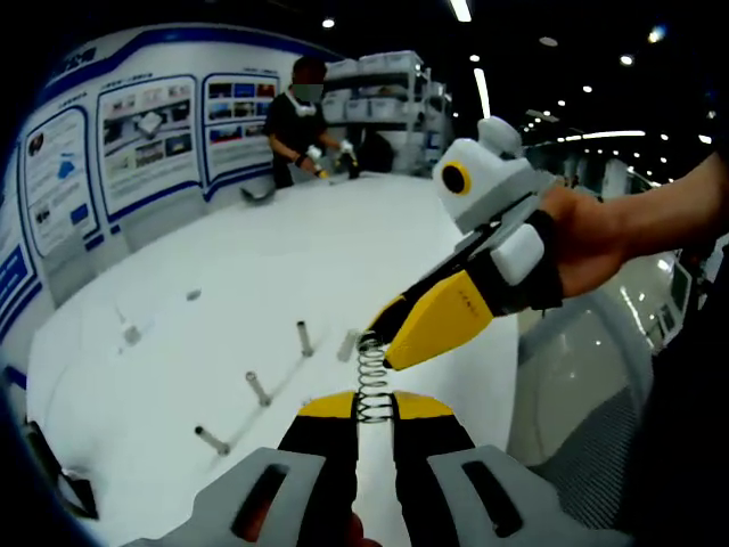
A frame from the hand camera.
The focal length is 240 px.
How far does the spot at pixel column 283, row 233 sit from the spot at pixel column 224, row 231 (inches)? 9.3
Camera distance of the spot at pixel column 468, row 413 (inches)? 9.5
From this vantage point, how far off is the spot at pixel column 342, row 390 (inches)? 10.8
